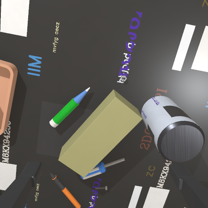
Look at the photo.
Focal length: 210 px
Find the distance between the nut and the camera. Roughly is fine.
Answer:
~39cm
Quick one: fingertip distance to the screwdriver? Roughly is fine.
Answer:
~30cm
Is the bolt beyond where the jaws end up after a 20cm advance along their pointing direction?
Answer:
yes
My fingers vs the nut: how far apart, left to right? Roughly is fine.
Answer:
right: 5cm
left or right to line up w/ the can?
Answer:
right
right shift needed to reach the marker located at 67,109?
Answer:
no
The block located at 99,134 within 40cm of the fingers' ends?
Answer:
yes
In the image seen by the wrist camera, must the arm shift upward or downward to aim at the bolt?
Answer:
down
